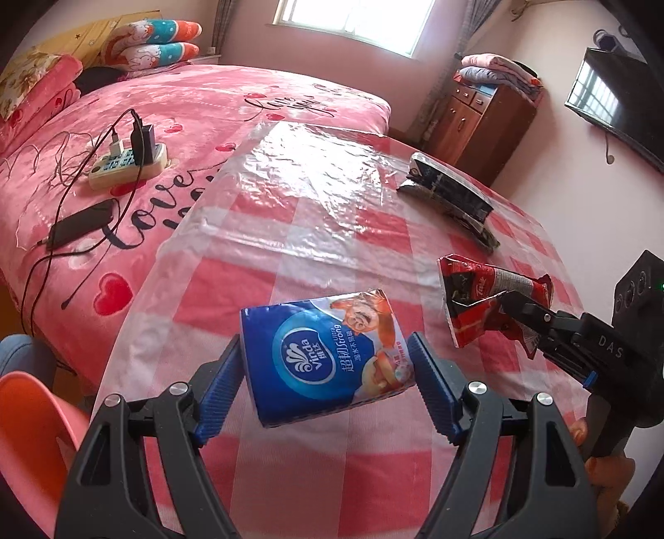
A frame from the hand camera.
**Question:** Is the spot at pixel <308, 57> out past 80 cm from the camera?
**Answer:** Yes

**Question:** Which of these is closer to the viewer: the spot at pixel <519, 130> or the spot at pixel <235, 127>?
**Answer:** The spot at pixel <235, 127>

**Question:** Estimate the real-world distance between the spot at pixel <282, 405> and the spot at pixel <308, 57>. Use cm.
**Answer:** ~273.0 cm

**Question:** Need to know the nearer one: the spot at pixel <282, 405> or the spot at pixel <153, 297>.
**Answer:** The spot at pixel <282, 405>

**Question:** what depth is the spot at pixel <301, 486> at
Use cm.
**Answer:** ~9.5 cm

